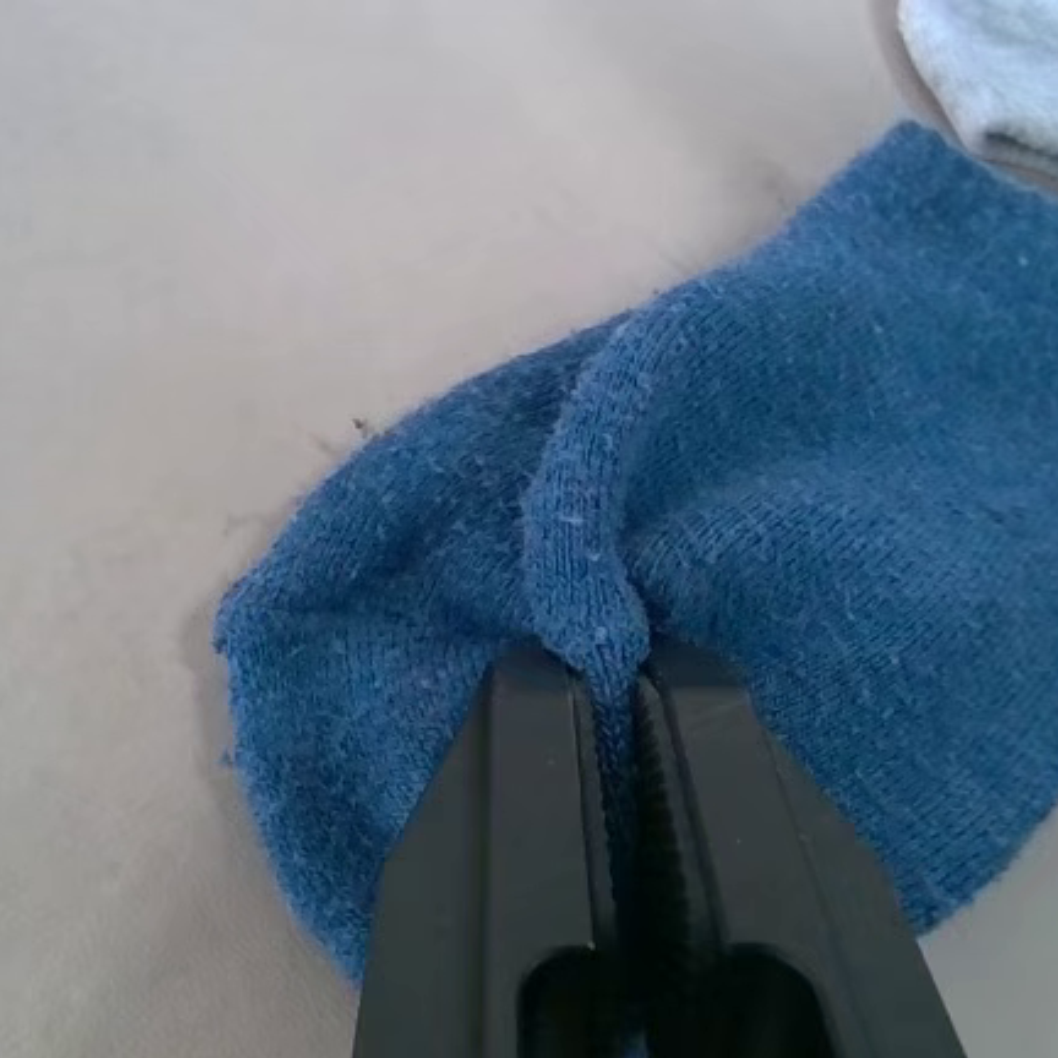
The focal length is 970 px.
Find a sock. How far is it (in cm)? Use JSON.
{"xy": [934, 459], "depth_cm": 12.5}
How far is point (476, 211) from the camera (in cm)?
14.6
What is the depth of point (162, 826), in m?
0.093
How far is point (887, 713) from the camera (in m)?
0.102
